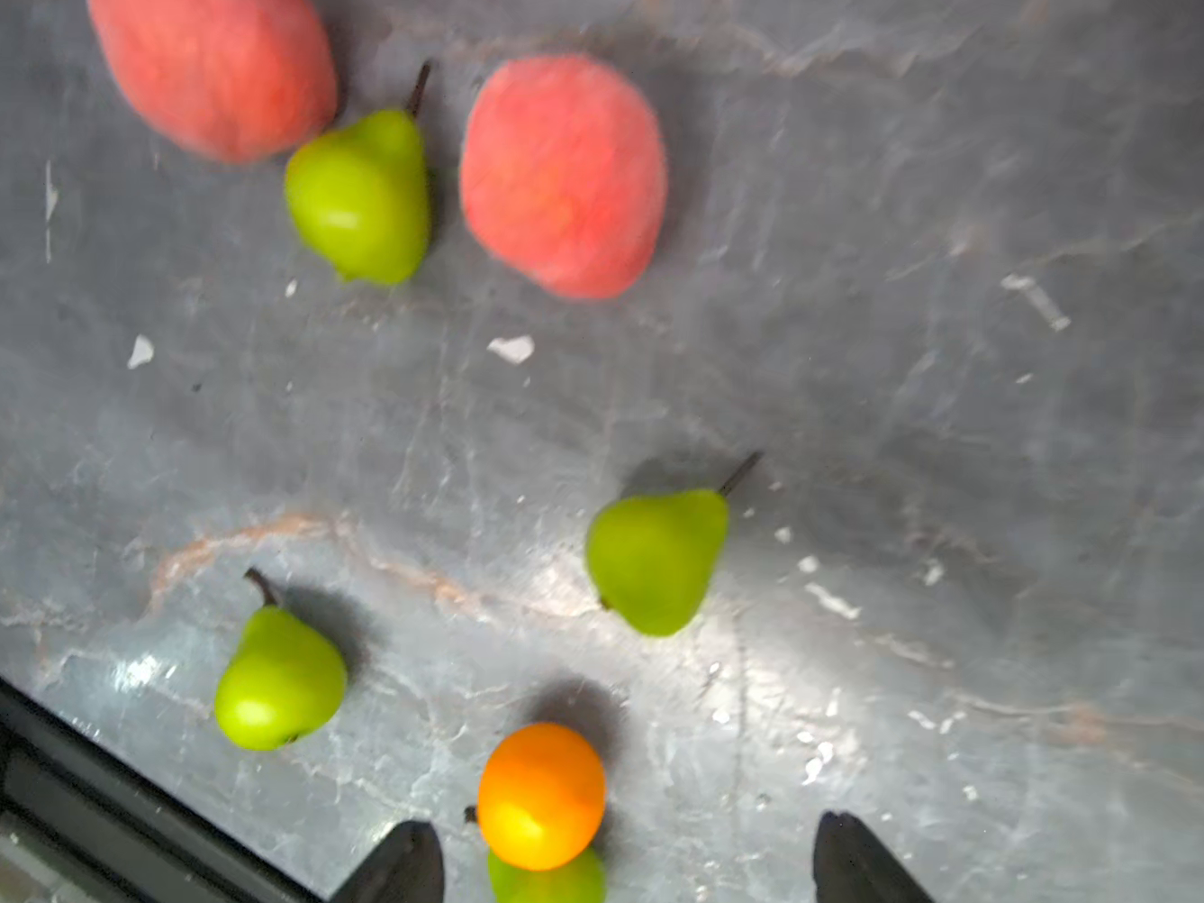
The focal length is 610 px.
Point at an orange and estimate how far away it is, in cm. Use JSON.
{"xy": [546, 788], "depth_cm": 14.7}
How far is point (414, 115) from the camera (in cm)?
14.0
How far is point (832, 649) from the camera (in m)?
0.150
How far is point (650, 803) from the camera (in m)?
0.171
